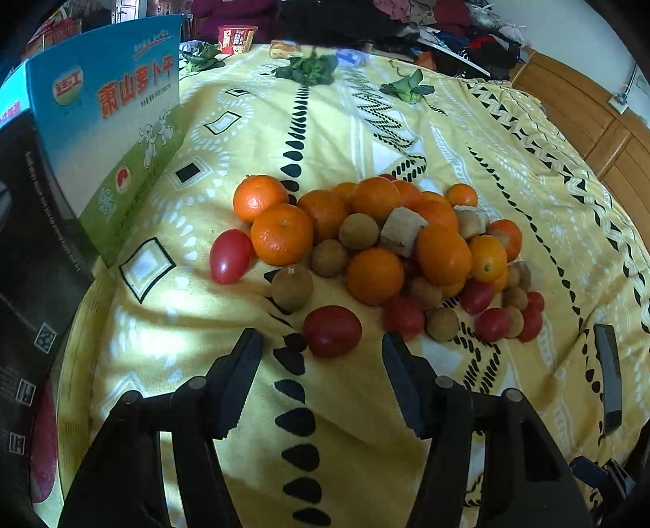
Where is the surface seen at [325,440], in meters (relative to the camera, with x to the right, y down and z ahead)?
(0.000, 0.077, 0.095)

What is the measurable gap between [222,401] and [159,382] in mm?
54

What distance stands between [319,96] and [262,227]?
303 millimetres

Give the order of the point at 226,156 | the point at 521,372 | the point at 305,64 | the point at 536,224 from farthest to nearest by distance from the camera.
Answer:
1. the point at 305,64
2. the point at 536,224
3. the point at 226,156
4. the point at 521,372

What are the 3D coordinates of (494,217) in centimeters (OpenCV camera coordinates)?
(19.1, -6.0, 23.0)

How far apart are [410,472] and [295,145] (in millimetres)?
264

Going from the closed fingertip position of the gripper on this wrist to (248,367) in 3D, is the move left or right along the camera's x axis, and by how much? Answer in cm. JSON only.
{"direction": "left", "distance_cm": 3.2}

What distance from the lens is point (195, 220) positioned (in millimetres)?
149

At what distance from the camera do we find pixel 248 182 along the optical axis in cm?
15.2

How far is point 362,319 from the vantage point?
14.7 cm

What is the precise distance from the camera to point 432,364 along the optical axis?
0.438 feet

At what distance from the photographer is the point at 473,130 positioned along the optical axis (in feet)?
1.451

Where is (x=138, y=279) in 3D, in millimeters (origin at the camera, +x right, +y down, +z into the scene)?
(-110, 5, 118)

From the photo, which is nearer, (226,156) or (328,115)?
(226,156)

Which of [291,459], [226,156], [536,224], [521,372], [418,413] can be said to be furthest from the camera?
[536,224]

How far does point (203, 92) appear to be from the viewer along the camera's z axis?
26.4 cm

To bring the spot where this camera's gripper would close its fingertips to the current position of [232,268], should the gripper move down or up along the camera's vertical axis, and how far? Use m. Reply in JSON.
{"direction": "up", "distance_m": 0.036}

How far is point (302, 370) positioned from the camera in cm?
11.2

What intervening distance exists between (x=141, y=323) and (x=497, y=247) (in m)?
0.226

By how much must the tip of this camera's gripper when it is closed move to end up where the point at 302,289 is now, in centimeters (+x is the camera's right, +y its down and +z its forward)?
(-1.2, -2.5, 0.6)

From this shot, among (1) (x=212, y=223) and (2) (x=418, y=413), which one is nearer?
(2) (x=418, y=413)

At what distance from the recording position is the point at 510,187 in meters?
0.301

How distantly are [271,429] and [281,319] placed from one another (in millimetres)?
58

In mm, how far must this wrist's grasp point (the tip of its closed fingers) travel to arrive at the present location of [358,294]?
35

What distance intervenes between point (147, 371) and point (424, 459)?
5.76 inches

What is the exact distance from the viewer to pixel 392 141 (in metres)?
0.263

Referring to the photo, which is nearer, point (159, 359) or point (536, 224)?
point (159, 359)
